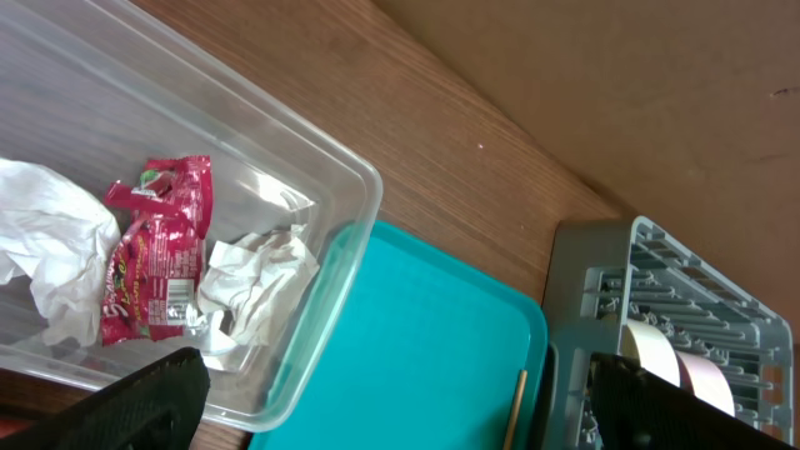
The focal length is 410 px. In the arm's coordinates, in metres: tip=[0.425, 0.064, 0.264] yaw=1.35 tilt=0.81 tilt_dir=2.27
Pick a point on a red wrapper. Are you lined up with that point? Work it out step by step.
Red wrapper: at (156, 266)
Spot straight below the gripper: (222, 313)
Error right in the image ≈ -0.045 m
Error up in the image ≈ 0.034 m
Image right, in the arm's axes = (cos(yaw), sin(yaw)) = (cos(1.35), sin(1.35)) = (0.219, 0.976)
Image up, in the arm's axes = (-sin(yaw), cos(yaw)) = (-0.976, 0.219)
Move = error right × image right + error up × image up = -0.045 × (0.219, 0.976) + 0.034 × (-0.976, 0.219) = (-0.043, -0.036) m
Goal = tip + move = (0.425, 0.064) + (-0.043, -0.036) = (0.382, 0.028) m
Distance to move = √((-0.043)² + (-0.036)²) = 0.056 m
Lined up (within 0.02 m)? 0.056 ≥ 0.02, so no
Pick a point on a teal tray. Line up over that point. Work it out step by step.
Teal tray: at (440, 333)
Spot straight below the gripper: (222, 313)
Error right in the image ≈ 0.220 m
Error up in the image ≈ -0.026 m
Image right, in the arm's axes = (cos(yaw), sin(yaw)) = (cos(1.35), sin(1.35)) = (0.219, 0.976)
Image up, in the arm's axes = (-sin(yaw), cos(yaw)) = (-0.976, 0.219)
Move = error right × image right + error up × image up = 0.220 × (0.219, 0.976) + (-0.026) × (-0.976, 0.219) = (0.074, 0.209) m
Goal = tip + move = (0.425, 0.064) + (0.074, 0.209) = (0.499, 0.273) m
Distance to move = √(0.074² + 0.209²) = 0.222 m
Lined up before moving (within 0.02 m)? 0.222 ≥ 0.02, so no
